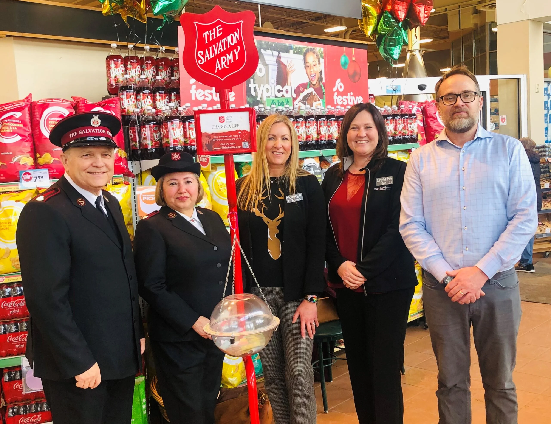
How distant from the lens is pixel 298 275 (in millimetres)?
2350

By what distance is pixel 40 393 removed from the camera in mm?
2838

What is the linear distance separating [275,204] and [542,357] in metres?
2.88

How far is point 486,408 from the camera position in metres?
2.28

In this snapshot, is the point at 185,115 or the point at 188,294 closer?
the point at 188,294

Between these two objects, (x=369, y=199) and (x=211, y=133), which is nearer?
(x=211, y=133)

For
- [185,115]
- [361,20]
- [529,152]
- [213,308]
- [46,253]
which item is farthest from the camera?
[529,152]

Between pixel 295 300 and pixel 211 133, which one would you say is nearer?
pixel 211 133

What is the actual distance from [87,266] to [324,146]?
2151 millimetres

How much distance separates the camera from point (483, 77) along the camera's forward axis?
5.82 metres

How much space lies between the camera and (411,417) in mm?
3111

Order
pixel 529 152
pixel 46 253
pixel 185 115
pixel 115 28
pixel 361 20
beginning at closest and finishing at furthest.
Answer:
pixel 46 253
pixel 185 115
pixel 115 28
pixel 361 20
pixel 529 152

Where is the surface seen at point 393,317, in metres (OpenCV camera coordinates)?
(0.55, 0.49, 2.36)

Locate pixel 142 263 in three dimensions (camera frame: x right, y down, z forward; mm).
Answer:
(-590, 230, 2238)

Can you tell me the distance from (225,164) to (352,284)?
0.92 metres

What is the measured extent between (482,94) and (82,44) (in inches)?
169

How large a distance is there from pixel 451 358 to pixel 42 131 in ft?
7.86

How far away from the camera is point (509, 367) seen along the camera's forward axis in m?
2.21

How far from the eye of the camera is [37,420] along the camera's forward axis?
9.31 ft

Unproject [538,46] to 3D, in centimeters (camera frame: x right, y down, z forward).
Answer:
(439, -276, 844)

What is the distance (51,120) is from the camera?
9.12 ft

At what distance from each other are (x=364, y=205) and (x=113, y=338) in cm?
125

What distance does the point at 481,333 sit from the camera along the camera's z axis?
88.7 inches
